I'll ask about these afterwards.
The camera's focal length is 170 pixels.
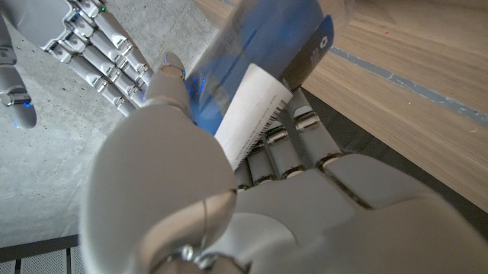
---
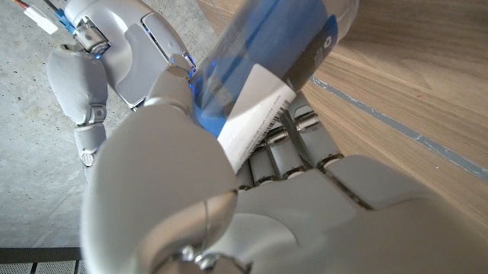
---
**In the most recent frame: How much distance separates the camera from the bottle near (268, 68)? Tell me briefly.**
It's 0.088 m away.

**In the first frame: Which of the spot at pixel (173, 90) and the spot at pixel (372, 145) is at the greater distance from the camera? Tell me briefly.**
The spot at pixel (372, 145) is farther.

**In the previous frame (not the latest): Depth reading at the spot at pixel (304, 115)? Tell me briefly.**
0.104 m or so.

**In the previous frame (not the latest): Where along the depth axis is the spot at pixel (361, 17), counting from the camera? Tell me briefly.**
Maybe 0.181 m.

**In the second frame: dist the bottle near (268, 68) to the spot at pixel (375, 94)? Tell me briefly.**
About 0.221 m, straight-line.

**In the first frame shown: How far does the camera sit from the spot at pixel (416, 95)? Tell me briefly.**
About 0.211 m from the camera.

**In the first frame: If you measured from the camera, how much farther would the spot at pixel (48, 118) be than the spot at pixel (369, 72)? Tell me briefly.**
It's 0.466 m deeper.

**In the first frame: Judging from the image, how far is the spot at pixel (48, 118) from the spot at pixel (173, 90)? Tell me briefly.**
Somewhere around 0.996 m.

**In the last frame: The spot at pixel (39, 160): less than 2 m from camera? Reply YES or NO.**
YES

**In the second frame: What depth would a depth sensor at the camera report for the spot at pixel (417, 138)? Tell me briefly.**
Estimated at 0.220 m.

